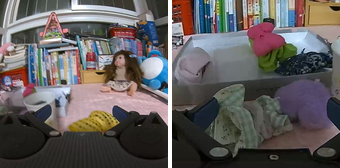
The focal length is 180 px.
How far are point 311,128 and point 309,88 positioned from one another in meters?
0.050

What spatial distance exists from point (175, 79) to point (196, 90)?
42 millimetres

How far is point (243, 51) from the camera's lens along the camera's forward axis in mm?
280

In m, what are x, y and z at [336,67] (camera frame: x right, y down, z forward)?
(0.087, -0.017, 0.185)

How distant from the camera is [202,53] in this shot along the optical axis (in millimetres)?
263

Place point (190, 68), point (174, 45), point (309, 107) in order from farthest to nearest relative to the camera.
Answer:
point (174, 45)
point (190, 68)
point (309, 107)

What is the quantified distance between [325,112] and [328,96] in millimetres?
23

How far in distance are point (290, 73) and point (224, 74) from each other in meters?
0.096

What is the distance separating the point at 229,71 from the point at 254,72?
39 mm

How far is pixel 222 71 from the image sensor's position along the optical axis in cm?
25.2

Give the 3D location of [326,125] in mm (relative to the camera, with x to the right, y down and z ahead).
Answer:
(79, 51, 198)

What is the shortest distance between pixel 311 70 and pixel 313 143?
0.355ft

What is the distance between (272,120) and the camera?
7.20 inches

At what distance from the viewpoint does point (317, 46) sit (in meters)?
0.385

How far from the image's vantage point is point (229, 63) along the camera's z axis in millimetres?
255

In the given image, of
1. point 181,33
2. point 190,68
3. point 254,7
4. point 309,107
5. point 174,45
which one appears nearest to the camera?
point 309,107

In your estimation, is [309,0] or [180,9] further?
[309,0]

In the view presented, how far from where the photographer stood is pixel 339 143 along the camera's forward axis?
65 millimetres

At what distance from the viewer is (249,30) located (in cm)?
28.2

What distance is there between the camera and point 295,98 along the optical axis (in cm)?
21.0

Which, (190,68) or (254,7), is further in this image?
(254,7)

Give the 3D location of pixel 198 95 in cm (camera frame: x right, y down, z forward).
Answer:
(-7.7, 1.8, 23.9)

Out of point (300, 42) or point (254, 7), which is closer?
point (300, 42)
